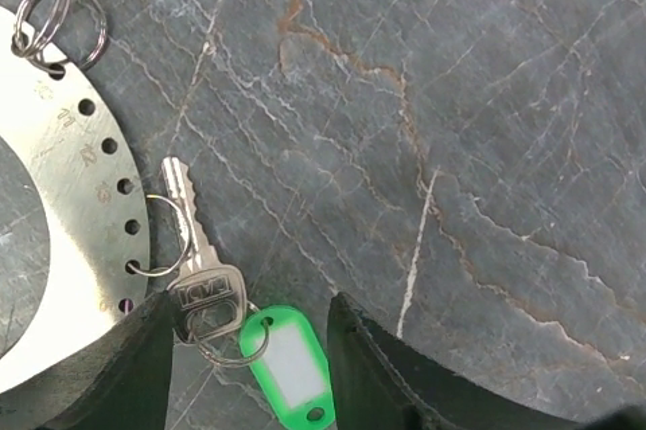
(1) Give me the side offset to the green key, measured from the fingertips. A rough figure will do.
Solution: 13 mm to the right, roughly.
